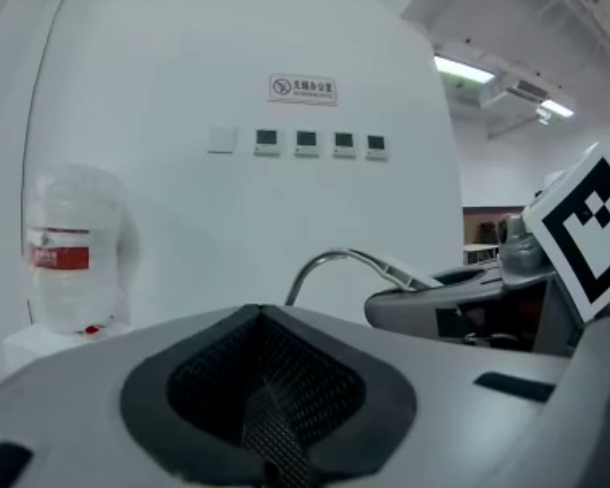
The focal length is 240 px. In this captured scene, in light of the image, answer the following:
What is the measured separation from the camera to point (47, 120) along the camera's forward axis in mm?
506

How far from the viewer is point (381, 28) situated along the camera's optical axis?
831 millimetres

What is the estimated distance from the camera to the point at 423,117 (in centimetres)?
89.5

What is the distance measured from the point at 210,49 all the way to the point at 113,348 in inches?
38.67

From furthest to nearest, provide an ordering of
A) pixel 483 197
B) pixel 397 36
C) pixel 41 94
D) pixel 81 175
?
1. pixel 483 197
2. pixel 397 36
3. pixel 41 94
4. pixel 81 175

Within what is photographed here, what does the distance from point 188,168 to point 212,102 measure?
248 mm

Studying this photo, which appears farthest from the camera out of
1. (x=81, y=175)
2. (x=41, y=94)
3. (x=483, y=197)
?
(x=483, y=197)

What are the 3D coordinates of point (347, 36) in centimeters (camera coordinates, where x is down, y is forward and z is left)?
(-84.1, 78.9, -21.9)

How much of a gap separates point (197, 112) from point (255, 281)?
594mm

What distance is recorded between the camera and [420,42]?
2.920 ft

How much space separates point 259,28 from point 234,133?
1.555ft

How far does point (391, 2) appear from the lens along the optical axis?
0.84 meters

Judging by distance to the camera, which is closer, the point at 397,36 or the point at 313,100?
the point at 313,100

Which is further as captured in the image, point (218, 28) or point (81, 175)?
point (218, 28)

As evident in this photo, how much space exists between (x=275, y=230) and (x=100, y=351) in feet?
2.33

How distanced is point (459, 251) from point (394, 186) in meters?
0.40

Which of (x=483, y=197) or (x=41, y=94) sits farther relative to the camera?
(x=483, y=197)

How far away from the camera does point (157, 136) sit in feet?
2.10

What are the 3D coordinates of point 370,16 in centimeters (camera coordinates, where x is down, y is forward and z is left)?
(-100.0, 81.5, -35.5)

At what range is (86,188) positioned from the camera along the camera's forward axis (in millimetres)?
413

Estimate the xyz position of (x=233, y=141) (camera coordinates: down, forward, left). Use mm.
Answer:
(-329, 709, 227)

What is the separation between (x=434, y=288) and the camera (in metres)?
0.17

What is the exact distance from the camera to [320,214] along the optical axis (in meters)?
0.80
